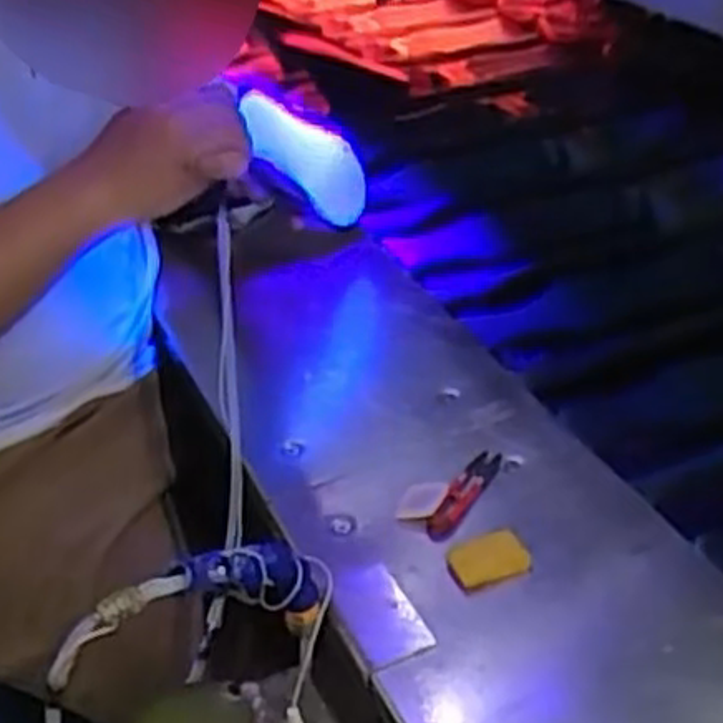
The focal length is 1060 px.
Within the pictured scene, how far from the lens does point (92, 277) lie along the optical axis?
1018mm

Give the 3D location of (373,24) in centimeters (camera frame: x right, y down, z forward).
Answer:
(3.0, -62.3, 208.1)

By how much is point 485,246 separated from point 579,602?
1.940ft

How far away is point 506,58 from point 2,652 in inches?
52.72

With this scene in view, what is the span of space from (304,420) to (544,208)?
555 millimetres

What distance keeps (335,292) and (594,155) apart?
560 mm

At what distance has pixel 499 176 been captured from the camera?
1.50m

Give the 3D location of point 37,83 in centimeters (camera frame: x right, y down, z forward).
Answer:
(-27.4, -23.4, 98.0)

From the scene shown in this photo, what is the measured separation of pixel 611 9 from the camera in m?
1.81

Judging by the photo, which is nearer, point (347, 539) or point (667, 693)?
point (667, 693)

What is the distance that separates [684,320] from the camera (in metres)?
1.08

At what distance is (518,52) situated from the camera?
1.91 metres

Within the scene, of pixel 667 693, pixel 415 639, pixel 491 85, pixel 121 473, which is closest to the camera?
pixel 667 693

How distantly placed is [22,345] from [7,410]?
6.2 cm

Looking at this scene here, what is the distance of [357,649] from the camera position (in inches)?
25.95

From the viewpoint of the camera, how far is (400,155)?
154.1cm

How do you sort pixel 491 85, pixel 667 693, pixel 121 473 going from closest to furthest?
pixel 667 693
pixel 121 473
pixel 491 85

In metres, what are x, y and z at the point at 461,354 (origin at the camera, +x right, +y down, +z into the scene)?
(0.089, -0.006, 0.940)

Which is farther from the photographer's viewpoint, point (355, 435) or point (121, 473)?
point (121, 473)

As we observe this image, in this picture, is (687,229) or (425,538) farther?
(687,229)

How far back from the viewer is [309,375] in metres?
0.95

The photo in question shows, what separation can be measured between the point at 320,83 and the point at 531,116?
322mm

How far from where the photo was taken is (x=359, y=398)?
91.8cm
